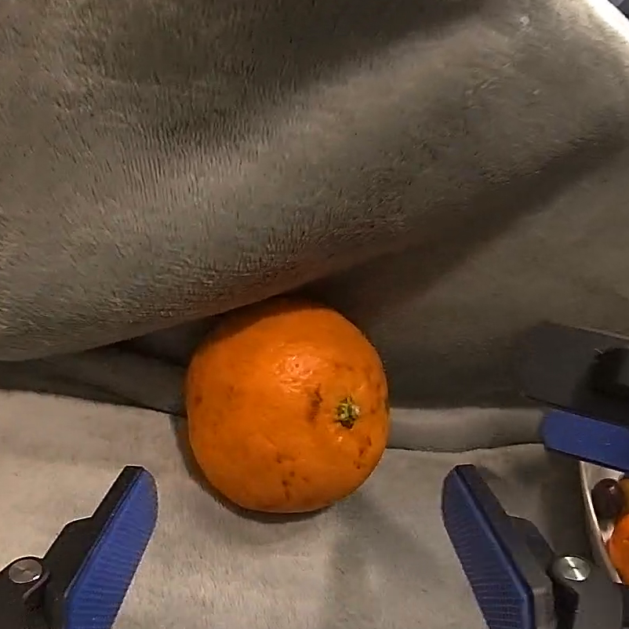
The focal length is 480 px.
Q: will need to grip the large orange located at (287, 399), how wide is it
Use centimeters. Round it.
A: 7 cm.
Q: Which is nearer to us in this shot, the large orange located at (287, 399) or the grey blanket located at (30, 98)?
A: The grey blanket.
